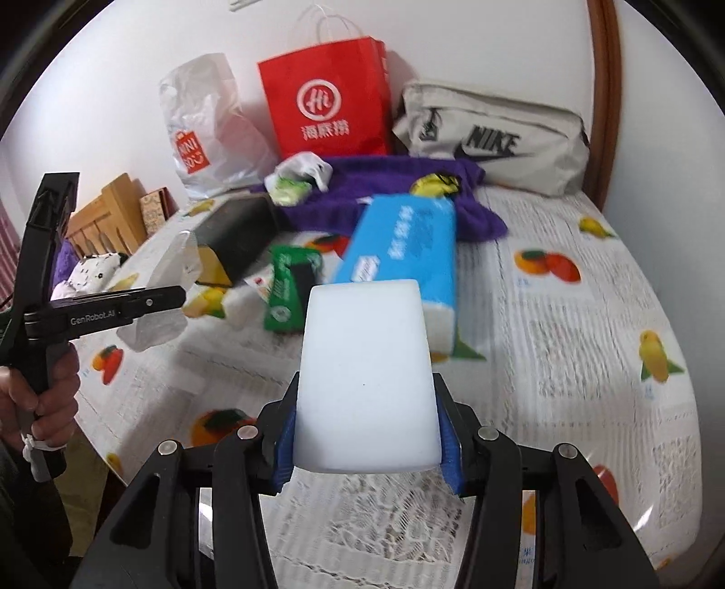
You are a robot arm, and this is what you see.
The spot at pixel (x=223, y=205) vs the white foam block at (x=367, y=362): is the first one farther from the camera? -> Yep.
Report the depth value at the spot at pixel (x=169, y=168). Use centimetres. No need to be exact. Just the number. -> 67
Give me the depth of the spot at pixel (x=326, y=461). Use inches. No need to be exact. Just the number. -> 3
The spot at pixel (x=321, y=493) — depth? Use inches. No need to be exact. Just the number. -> 6
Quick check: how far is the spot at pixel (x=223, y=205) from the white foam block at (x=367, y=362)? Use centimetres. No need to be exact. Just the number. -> 34
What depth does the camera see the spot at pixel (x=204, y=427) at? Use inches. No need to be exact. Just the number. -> 7
